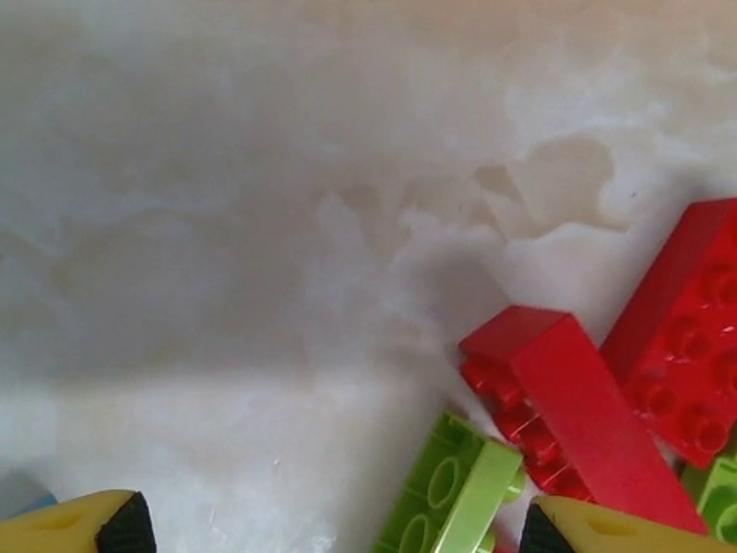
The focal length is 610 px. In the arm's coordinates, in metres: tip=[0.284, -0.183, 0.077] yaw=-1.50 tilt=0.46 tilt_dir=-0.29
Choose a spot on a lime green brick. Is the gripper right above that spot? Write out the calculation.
Lime green brick: pixel (434, 546)
Spot straight below the gripper: (291, 426)
Offset right in the picture ≈ 0.029 m
Offset up in the picture ≈ -0.021 m
Picture right, in the arm's axes = (cos(yaw), sin(yaw)) = (cos(-1.50), sin(-1.50)) = (0.071, -0.997)
Picture up, in the arm's axes = (-sin(yaw), cos(yaw)) = (0.997, 0.071)
Move = offset right × picture right + offset up × picture up = 0.029 × (0.071, -0.997) + (-0.021) × (0.997, 0.071) = (-0.019, -0.030) m
Target = tip + move = (0.284, -0.183) + (-0.019, -0.030) = (0.265, -0.213) m
Length of the move = √((-0.019)² + (-0.030)²) = 0.036 m
Lined up (within 0.02 m)? 0.036 ≥ 0.02, so no
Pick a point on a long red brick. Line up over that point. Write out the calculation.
Long red brick: pixel (573, 412)
Spot straight below the gripper: (291, 426)
Offset right in the picture ≈ 0.059 m
Offset up in the picture ≈ 0.008 m
Picture right, in the arm's axes = (cos(yaw), sin(yaw)) = (cos(-1.50), sin(-1.50)) = (0.071, -0.997)
Picture up, in the arm's axes = (-sin(yaw), cos(yaw)) = (0.997, 0.071)
Move = offset right × picture right + offset up × picture up = 0.059 × (0.071, -0.997) + 0.008 × (0.997, 0.071) = (0.012, -0.058) m
Target = tip + move = (0.284, -0.183) + (0.012, -0.058) = (0.296, -0.241) m
Length of the move = √(0.012² + (-0.058)²) = 0.059 m
Lined up to begin with (within 0.02 m)? 0.059 ≥ 0.02, so no
